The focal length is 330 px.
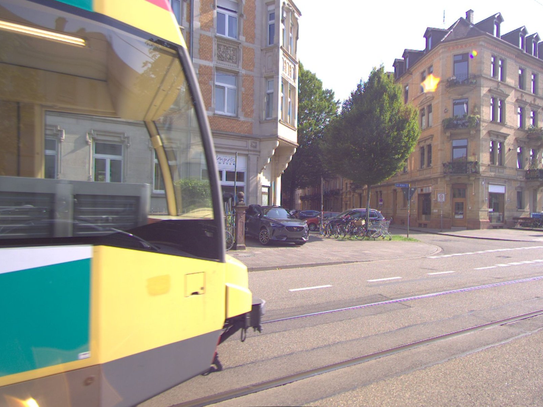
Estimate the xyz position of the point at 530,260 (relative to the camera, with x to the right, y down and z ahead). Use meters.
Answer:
(8.43, 1.78, 10.45)

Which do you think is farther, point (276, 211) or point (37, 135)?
point (276, 211)

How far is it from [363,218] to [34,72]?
57.9 ft

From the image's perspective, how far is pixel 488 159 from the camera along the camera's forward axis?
28467 mm

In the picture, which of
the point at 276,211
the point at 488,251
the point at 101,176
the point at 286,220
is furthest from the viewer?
the point at 488,251

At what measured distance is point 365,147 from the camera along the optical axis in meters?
16.7

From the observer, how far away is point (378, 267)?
30.1ft

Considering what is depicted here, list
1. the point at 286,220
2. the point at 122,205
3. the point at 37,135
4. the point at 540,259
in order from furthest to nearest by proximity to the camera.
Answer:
1. the point at 540,259
2. the point at 286,220
3. the point at 122,205
4. the point at 37,135

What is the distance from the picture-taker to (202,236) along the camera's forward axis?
252 cm

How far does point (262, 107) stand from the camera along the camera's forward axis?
2594 millimetres

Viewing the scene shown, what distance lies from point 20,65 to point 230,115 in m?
2.00

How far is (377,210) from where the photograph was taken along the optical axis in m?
40.6

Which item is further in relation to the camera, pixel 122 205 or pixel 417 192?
pixel 417 192

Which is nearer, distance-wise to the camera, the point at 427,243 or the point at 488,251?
the point at 488,251

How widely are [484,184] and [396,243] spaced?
17.8m

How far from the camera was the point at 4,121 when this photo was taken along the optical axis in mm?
1622

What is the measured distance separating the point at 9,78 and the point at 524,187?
40.5m

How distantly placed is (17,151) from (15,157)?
0.06m

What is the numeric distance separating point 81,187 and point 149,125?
8.22ft

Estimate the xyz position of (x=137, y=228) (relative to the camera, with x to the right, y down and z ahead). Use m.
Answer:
(-0.86, 0.15, 2.19)

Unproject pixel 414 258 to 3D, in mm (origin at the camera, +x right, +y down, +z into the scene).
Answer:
(4947, 1823, 11287)

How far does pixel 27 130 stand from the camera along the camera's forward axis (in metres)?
1.75

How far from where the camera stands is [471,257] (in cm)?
1123
